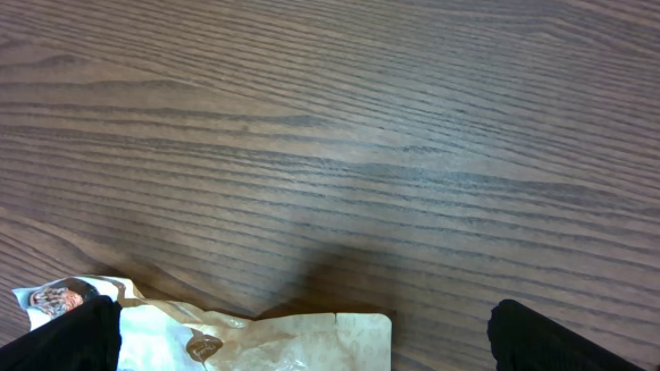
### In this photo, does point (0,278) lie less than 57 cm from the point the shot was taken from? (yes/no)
yes

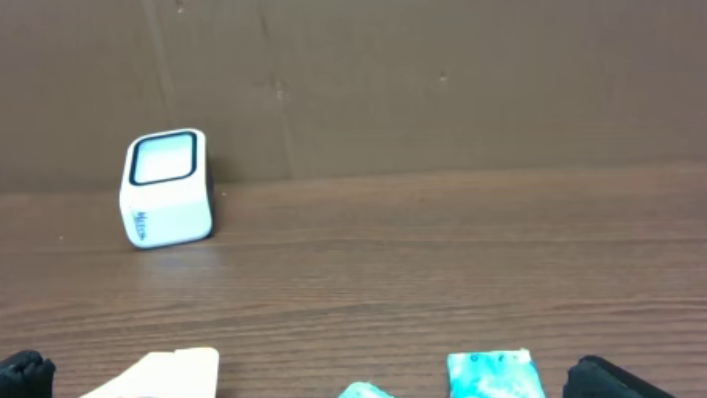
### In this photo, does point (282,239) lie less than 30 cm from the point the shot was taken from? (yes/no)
no

